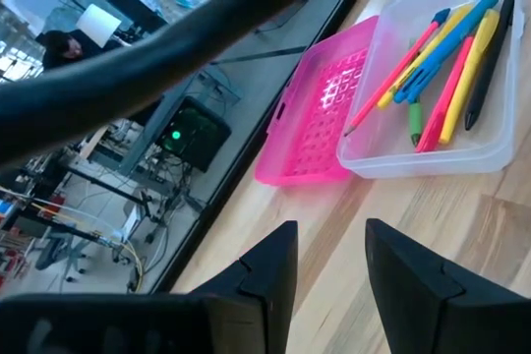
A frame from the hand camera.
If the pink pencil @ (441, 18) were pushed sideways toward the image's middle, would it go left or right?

left

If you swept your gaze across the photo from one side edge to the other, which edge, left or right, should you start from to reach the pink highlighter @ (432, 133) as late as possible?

left

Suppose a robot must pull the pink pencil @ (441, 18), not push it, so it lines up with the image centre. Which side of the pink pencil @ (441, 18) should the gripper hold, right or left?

left

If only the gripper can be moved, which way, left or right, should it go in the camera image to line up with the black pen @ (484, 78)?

right

